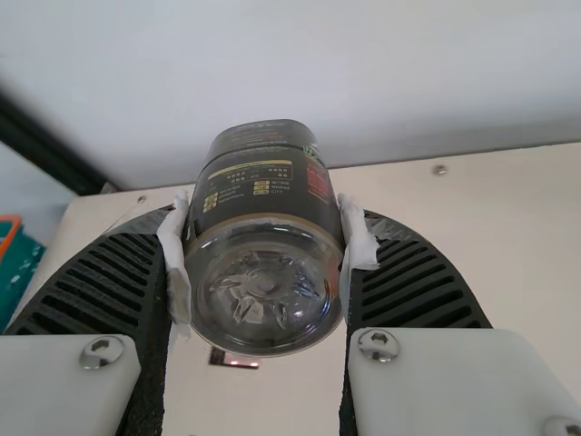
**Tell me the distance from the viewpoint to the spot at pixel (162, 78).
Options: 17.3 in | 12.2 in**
17.3 in

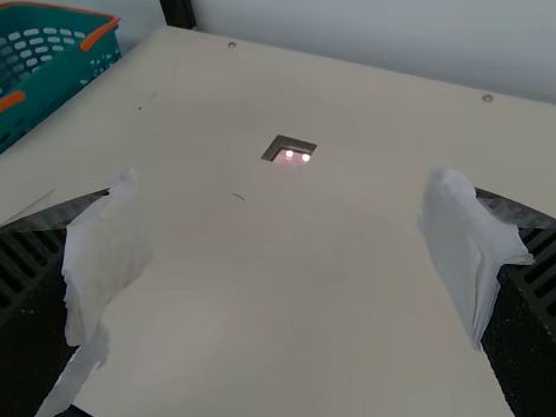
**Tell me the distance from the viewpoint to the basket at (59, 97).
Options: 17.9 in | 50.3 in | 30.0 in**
30.0 in

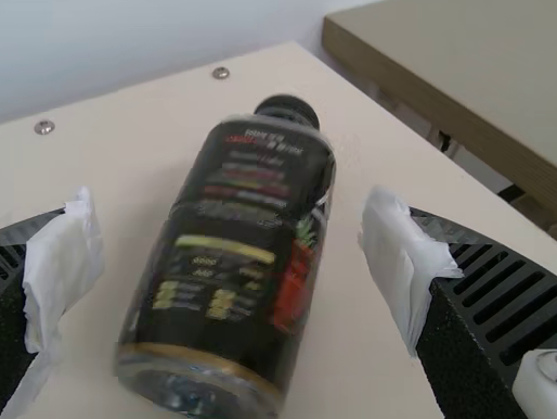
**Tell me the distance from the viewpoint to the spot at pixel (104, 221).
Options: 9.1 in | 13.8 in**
9.1 in

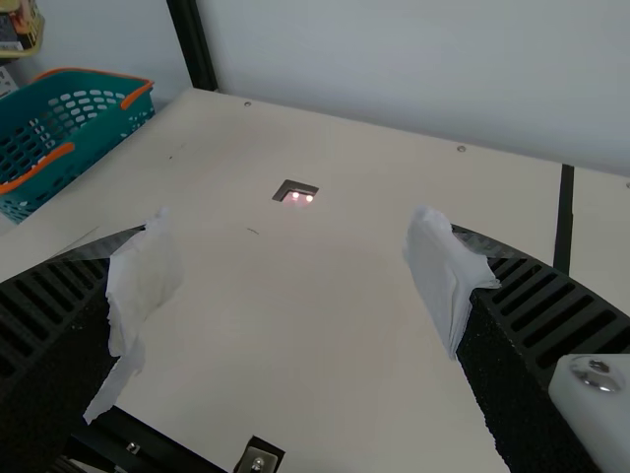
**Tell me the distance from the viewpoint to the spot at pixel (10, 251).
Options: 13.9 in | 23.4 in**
23.4 in

